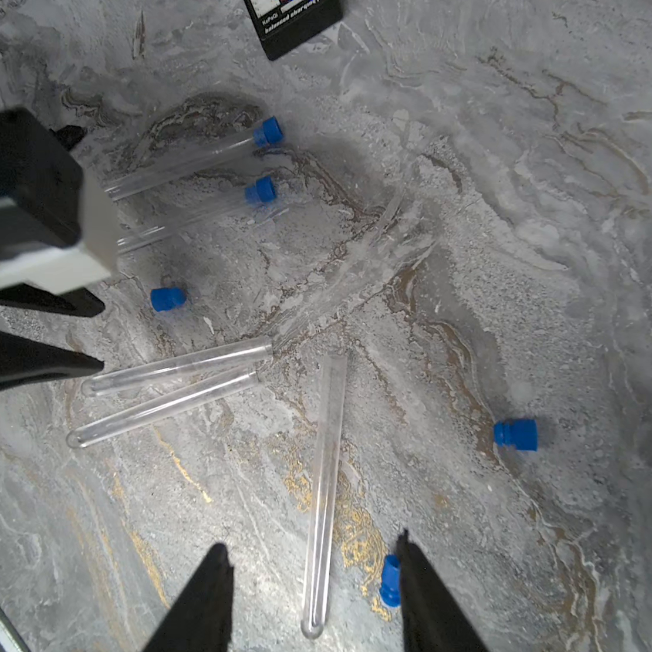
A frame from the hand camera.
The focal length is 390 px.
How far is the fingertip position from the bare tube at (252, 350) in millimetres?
About 189 millimeters
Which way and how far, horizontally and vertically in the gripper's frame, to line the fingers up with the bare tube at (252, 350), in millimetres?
Left: 48 millimeters, then down: 37 millimeters
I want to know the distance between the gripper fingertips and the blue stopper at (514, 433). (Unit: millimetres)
About 158 millimeters
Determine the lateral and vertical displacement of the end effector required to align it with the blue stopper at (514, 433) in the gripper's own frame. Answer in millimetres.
Right: 104 millimeters, then down: 48 millimeters
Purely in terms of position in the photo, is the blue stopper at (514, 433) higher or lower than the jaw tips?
Higher
